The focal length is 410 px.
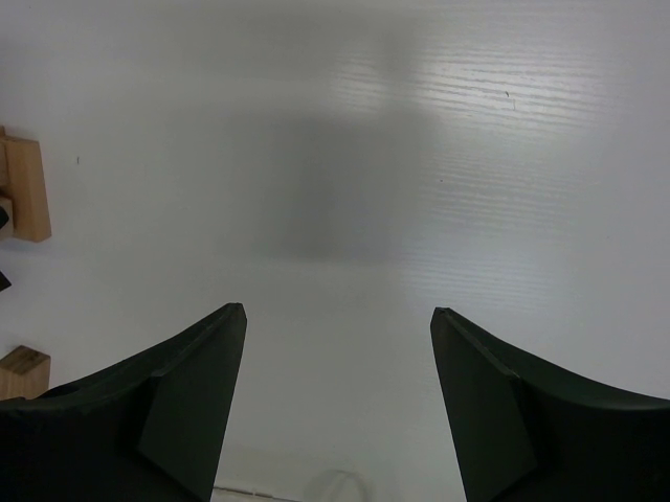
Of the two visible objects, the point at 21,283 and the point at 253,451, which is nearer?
the point at 21,283

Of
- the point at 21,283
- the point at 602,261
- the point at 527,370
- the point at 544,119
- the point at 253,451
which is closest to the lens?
the point at 527,370

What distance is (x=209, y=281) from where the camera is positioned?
321 millimetres

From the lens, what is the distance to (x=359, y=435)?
369 mm

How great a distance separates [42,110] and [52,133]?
0.016 m

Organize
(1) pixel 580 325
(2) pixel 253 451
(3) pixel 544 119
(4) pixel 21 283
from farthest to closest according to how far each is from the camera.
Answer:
(2) pixel 253 451, (4) pixel 21 283, (1) pixel 580 325, (3) pixel 544 119

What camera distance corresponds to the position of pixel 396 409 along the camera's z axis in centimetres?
35.2

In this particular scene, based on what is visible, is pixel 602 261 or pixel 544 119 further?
pixel 602 261

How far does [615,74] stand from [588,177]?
0.060 metres

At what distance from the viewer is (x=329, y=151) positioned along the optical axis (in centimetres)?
27.0

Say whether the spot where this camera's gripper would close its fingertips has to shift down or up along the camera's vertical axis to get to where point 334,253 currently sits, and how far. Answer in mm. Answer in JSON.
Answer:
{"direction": "up", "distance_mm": 23}

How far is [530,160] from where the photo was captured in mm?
259

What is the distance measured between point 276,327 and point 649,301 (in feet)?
0.900

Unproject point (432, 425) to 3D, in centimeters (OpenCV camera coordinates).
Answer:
(7.8, 14.6, 35.5)

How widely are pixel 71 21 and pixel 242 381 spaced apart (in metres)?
0.289

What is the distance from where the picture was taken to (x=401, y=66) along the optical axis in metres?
0.246

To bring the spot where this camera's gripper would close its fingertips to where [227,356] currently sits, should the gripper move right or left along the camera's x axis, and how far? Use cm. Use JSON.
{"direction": "left", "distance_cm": 3.3}

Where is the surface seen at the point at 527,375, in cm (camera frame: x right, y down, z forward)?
(3.7, 2.4, 8.3)

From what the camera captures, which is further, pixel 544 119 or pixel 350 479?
pixel 350 479

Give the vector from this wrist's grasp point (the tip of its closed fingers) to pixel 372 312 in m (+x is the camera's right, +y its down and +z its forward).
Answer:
(0.025, 0.021, 0.167)

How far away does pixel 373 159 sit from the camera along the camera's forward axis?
0.269 m

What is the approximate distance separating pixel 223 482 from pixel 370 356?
22.3 cm

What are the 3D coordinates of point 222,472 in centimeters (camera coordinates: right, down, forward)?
(-12.0, 21.6, 40.8)

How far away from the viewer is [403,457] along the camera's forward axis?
1.226 feet

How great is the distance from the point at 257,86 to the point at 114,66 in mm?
95

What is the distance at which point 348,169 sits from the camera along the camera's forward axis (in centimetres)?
27.4

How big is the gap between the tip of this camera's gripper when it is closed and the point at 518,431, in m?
0.082
